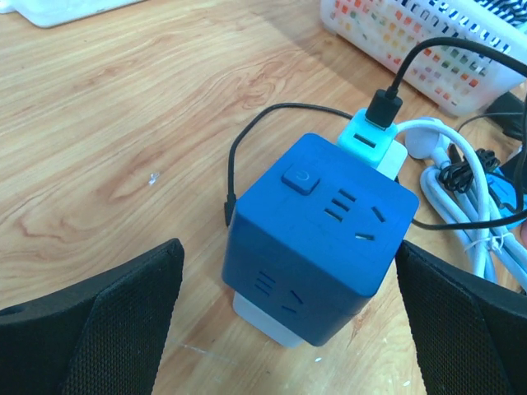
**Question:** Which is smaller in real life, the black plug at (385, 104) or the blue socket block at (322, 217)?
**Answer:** the black plug

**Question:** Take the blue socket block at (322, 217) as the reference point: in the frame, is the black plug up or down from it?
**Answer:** up

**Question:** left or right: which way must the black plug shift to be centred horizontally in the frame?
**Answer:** left

